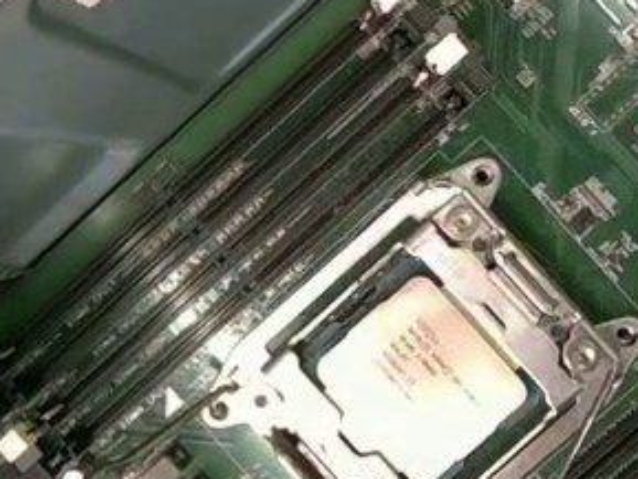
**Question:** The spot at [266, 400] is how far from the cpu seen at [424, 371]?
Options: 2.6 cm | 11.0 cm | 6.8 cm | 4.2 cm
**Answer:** 4.2 cm

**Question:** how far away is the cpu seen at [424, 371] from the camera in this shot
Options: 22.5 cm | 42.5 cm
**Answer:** 22.5 cm

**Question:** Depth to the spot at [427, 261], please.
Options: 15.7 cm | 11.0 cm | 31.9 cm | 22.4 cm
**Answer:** 22.4 cm

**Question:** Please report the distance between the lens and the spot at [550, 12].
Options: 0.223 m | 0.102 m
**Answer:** 0.223 m

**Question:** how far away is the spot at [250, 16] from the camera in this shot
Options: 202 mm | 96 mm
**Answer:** 202 mm

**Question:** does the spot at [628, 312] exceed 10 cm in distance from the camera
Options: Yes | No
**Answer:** Yes

